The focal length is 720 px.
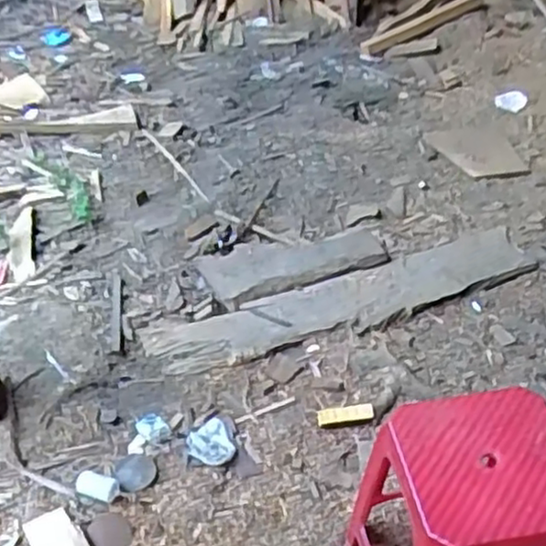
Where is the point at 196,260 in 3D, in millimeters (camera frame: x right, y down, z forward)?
(-229, -34, 2177)

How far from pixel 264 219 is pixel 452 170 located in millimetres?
670

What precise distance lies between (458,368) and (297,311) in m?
0.456

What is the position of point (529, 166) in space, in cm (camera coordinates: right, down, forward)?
(89.5, -36.7, 253.1)

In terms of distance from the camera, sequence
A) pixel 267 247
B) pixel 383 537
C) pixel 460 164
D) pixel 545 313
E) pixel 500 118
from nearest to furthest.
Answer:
1. pixel 383 537
2. pixel 545 313
3. pixel 267 247
4. pixel 460 164
5. pixel 500 118

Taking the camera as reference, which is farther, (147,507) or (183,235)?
(183,235)

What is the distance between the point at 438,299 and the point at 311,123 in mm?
1135

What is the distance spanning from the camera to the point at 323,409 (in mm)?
1642

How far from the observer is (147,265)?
2.209 metres

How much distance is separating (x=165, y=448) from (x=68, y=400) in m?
0.288

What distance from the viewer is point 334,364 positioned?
180.8cm

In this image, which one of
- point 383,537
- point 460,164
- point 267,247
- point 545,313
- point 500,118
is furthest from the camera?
point 500,118

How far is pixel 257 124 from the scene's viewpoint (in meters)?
2.845

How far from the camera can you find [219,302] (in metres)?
1.994

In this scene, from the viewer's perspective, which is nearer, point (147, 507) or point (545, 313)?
point (147, 507)

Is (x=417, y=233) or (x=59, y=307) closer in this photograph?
(x=59, y=307)

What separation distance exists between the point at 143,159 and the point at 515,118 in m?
1.391

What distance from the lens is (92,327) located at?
6.357 ft

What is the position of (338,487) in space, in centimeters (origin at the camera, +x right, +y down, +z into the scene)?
(14.5, 47.4, 154.1)

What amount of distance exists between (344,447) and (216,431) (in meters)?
0.303

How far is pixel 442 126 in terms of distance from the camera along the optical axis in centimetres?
277.5

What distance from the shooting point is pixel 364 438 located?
163.2 centimetres

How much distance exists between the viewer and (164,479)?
1.564 m
